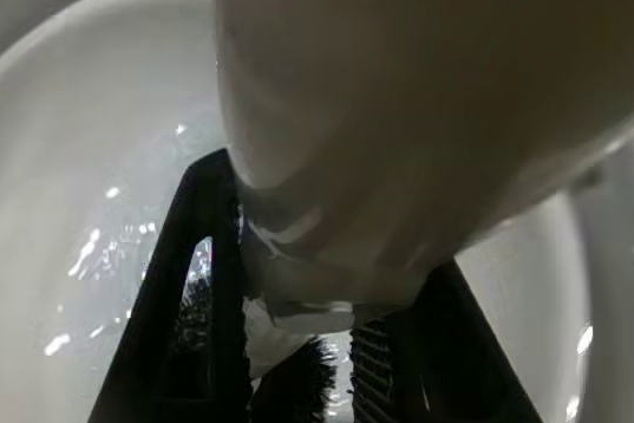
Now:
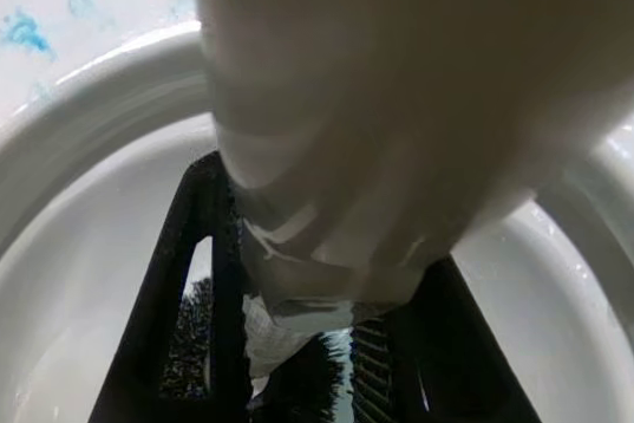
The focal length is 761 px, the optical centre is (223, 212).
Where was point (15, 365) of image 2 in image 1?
out of view
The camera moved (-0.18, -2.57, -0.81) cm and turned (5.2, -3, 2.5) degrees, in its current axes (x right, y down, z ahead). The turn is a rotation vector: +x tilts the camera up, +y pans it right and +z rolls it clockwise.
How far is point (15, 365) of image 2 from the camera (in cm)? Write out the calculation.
Match in image 1: out of view, so can't triangulate
Depth ≈ 33.0 cm
